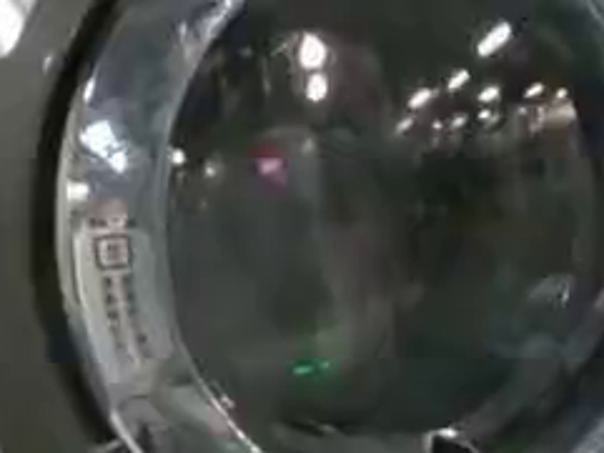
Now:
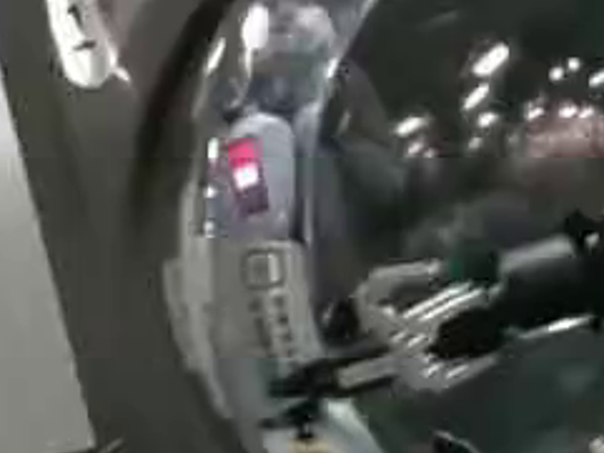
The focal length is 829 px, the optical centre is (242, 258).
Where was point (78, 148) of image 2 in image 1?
out of view
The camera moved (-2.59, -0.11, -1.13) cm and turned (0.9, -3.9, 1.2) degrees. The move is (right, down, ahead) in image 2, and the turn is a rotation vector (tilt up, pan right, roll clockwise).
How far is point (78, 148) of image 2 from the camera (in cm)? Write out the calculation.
Match in image 1: out of view, so can't triangulate
Depth by eye ~ 59.6 cm
